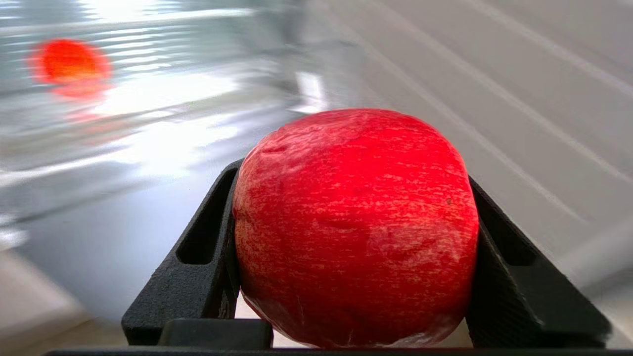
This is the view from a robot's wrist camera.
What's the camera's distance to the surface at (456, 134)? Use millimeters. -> 362 millimeters
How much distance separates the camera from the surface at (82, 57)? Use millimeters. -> 473 millimeters
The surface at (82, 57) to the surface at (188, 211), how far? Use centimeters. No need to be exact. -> 39 centimeters
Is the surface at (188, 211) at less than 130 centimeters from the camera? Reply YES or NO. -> YES
